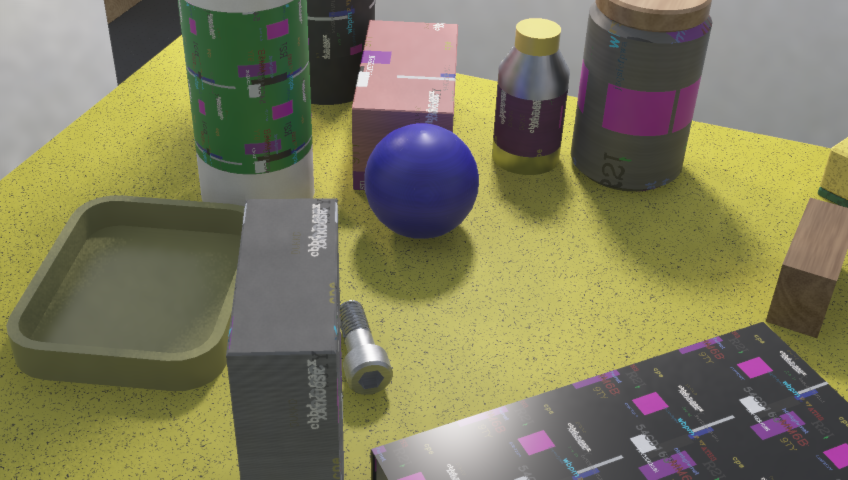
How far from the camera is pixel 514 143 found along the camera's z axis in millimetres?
737

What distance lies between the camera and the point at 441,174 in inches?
25.22

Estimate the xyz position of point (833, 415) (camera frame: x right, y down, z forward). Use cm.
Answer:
(20.8, 8.9, 53.9)

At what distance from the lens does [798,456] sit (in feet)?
1.695

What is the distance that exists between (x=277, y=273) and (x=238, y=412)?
54 mm

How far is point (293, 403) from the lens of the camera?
0.379 meters

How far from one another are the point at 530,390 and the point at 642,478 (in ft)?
0.312

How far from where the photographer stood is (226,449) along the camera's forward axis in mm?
541

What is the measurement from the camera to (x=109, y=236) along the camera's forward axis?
67.5 centimetres

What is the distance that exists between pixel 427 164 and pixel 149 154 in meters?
0.231

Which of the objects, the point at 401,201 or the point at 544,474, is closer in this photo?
the point at 544,474

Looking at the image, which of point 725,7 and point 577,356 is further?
point 725,7

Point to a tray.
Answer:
[132,295]

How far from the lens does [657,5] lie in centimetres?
66.0

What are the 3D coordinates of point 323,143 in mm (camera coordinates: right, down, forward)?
(-73, -70, 776)

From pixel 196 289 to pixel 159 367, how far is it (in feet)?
0.271

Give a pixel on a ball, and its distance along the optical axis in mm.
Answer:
(421, 181), 638 mm

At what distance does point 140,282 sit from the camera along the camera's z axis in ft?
2.099

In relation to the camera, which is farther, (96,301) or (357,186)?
(357,186)
